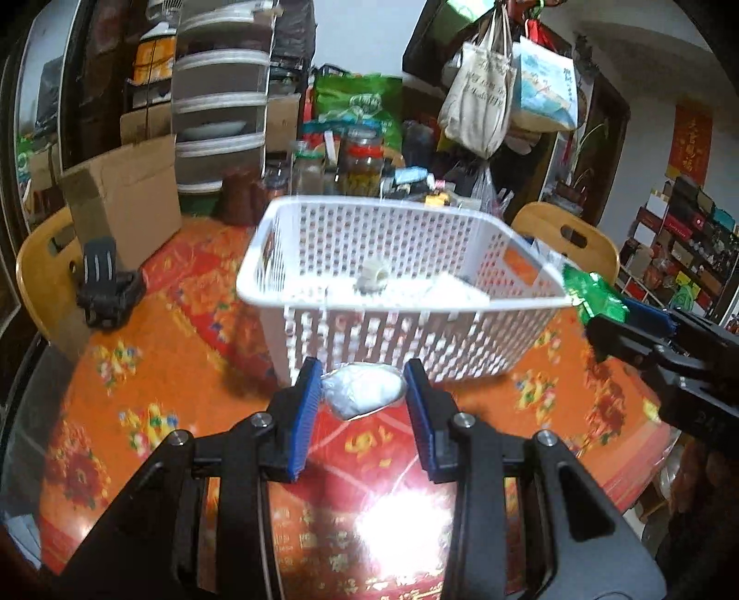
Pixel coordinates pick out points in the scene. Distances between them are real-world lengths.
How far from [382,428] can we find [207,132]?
64.2 cm

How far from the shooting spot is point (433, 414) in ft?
0.274

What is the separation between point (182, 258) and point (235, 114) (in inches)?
13.47

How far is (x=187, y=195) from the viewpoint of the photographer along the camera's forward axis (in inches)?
21.03

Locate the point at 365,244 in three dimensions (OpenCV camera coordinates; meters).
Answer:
(0.004, -0.064, 0.378)

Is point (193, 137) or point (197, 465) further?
point (193, 137)

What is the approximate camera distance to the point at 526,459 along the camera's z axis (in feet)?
0.205

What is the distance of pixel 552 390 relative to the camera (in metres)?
0.280

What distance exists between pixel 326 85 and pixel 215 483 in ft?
4.170

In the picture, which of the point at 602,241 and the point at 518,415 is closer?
the point at 518,415

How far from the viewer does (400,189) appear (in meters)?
0.700

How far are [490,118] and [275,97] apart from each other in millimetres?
732

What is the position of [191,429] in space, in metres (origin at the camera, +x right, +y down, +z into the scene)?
(-0.154, 0.124, 0.201)

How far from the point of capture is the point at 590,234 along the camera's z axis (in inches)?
24.86

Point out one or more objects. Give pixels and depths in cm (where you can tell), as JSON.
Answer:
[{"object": "cardboard box", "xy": [125, 198]}, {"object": "white perforated basket", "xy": [402, 217], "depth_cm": 36.3}, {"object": "silvery-white soft pouch", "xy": [365, 390], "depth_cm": 11.3}, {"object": "green foil packet", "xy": [594, 293]}]

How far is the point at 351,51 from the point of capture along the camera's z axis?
3.331ft

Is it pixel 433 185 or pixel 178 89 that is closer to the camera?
pixel 178 89

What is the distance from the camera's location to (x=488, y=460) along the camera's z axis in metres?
0.060
